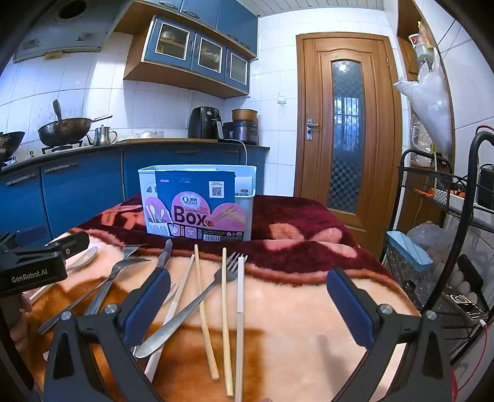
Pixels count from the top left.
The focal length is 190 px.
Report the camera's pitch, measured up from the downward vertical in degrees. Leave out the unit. 75
